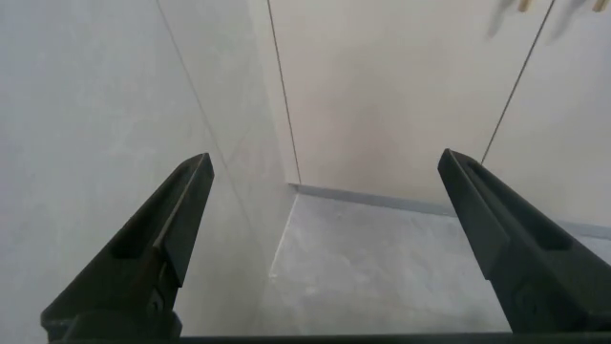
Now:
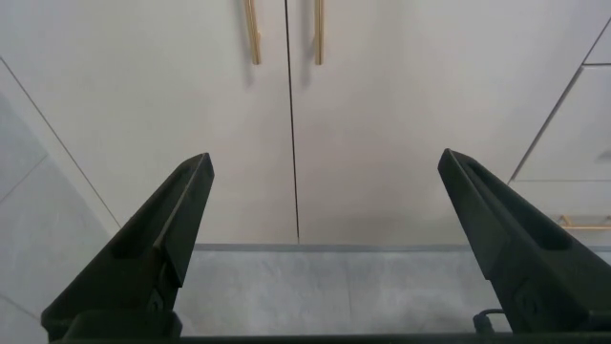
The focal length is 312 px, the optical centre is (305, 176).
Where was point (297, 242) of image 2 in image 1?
hidden
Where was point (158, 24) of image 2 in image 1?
out of view
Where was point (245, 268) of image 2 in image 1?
[398, 225]
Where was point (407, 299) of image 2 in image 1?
hidden
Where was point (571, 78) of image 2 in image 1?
out of view
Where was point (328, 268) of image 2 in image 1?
hidden
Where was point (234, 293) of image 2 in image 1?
[387, 245]
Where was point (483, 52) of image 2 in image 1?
out of view
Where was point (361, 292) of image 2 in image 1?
hidden
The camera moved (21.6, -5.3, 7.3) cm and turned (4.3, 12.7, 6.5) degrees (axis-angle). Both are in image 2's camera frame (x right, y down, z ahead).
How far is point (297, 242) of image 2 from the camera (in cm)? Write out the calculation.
Same point in image 1: hidden, so can't triangulate
Estimated depth ≈ 65.2 cm
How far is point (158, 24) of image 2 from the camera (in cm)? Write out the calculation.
Same point in image 1: out of view, so can't triangulate
Estimated depth ≈ 35.8 cm
